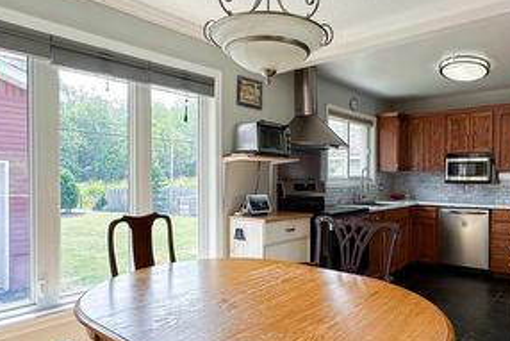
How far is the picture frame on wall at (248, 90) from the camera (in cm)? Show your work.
Endpoints: (249, 77), (249, 108)
Physical size: about 28.4 cm
Size in pixels = 108 - 77 = 31 px
Focal length: about 380 px
Depth = focal length * physical size / size in pixels = 380 * 28.4 / 31 = 348.1 cm
